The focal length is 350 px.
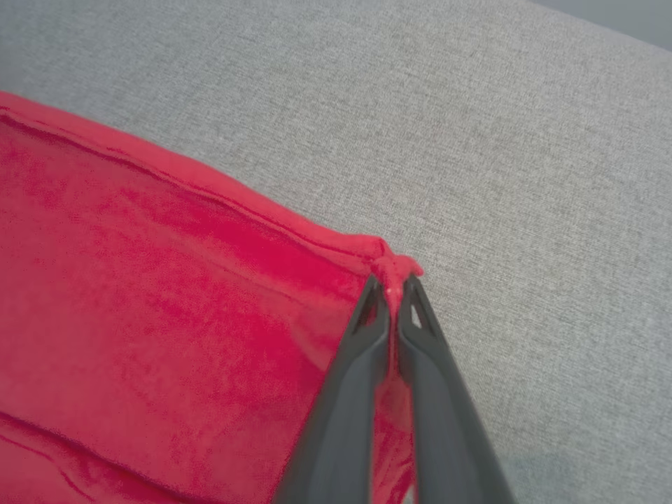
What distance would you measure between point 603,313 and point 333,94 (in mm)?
168

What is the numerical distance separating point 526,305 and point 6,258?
23.8 centimetres

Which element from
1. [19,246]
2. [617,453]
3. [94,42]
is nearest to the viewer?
[617,453]

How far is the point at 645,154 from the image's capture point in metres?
0.160

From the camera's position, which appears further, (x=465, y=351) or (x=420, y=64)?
(x=420, y=64)

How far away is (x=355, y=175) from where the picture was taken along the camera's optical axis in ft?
0.545

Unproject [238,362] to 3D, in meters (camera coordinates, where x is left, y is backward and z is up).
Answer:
(0.040, -0.147, -0.046)

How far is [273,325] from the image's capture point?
150 mm

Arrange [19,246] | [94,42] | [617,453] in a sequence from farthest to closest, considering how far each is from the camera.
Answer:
[94,42] → [19,246] → [617,453]

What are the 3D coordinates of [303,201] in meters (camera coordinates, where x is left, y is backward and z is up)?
(0.015, -0.164, 0.024)

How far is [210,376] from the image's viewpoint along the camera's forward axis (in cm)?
14.7

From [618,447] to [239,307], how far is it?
0.171m

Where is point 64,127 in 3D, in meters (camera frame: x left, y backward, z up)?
(0.132, -0.179, 0.061)

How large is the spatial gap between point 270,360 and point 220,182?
0.083 metres

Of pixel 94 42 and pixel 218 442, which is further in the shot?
pixel 94 42

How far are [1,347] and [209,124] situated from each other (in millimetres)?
135

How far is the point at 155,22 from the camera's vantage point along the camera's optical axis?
0.657ft

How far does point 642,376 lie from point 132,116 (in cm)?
27.1

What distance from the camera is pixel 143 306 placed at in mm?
159

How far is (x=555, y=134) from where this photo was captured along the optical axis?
6.54 inches

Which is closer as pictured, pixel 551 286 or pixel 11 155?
pixel 551 286

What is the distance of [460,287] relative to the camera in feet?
0.488

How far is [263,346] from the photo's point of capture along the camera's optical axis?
0.485 feet
